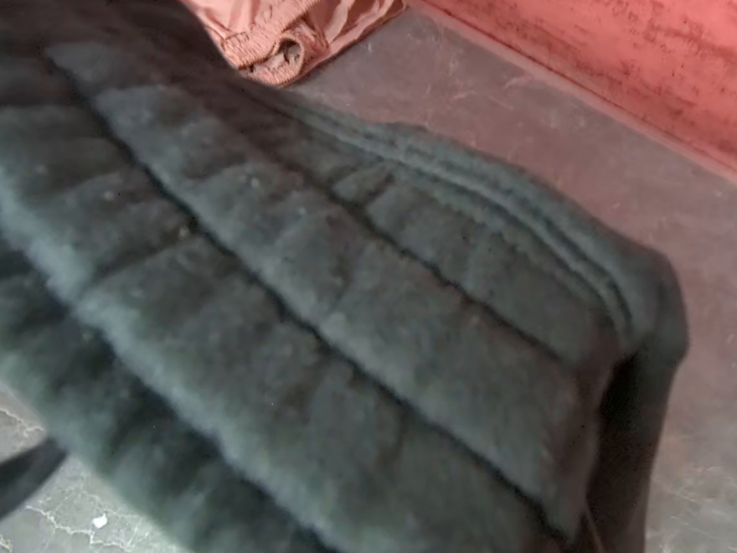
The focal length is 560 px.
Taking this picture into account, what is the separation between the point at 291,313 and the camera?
3.31 inches

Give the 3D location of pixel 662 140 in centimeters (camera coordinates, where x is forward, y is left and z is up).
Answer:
(61.2, -35.2, 15.1)

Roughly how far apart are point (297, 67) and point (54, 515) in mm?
449

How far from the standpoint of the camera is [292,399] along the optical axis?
3.06 inches

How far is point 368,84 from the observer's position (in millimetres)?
693

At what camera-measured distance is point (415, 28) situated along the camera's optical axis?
73.1 cm

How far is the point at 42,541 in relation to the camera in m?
0.521

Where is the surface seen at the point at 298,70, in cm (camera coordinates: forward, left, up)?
(68.3, 7.8, 22.8)

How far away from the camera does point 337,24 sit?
0.717 meters

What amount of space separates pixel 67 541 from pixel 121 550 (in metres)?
0.041

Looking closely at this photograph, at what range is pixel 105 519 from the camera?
1.709ft

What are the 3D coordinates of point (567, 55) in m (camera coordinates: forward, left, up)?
(0.660, -0.250, 0.263)

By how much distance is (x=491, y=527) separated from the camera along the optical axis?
0.070 meters

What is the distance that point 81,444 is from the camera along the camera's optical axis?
3.11 inches
